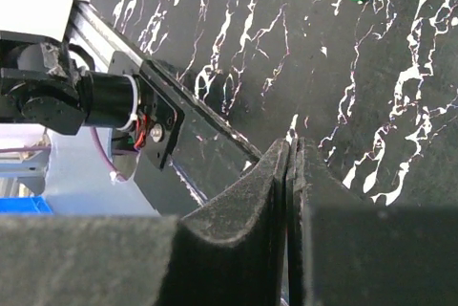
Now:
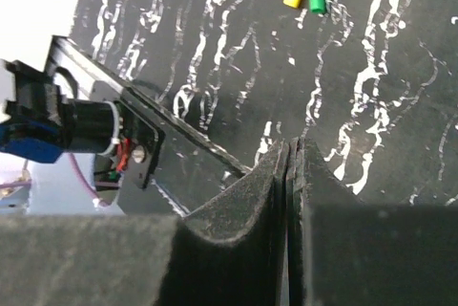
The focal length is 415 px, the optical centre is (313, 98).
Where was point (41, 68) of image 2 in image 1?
[60, 33]
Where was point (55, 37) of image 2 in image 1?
[77, 2]
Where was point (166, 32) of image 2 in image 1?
[189, 6]
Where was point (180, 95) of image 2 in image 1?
[202, 75]
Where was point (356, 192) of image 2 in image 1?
[387, 202]
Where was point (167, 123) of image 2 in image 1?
[187, 103]
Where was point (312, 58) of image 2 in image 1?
[348, 50]
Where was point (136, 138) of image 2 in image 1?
[155, 115]
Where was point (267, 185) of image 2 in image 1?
on the gripper
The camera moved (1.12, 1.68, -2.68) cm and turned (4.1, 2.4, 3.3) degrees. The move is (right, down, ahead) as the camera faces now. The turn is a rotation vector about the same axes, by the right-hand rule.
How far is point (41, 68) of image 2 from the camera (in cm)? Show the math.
In image 1: (60, 33)
Lens distortion: small
Corrected for the turn = (60, 33) rotated by (-4.1, -2.4, -3.3) degrees = (35, 77)
Parallax in y = 77 - 68 = 9 px, too small to triangulate
Estimated depth ≈ 70.1 cm
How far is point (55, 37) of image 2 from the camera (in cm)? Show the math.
In image 1: (77, 2)
Lens distortion: small
Corrected for the turn = (77, 2) rotated by (-4.1, -2.4, -3.3) degrees = (52, 45)
Parallax in y = 45 - 37 = 8 px, too small to triangulate
Estimated depth ≈ 69.8 cm
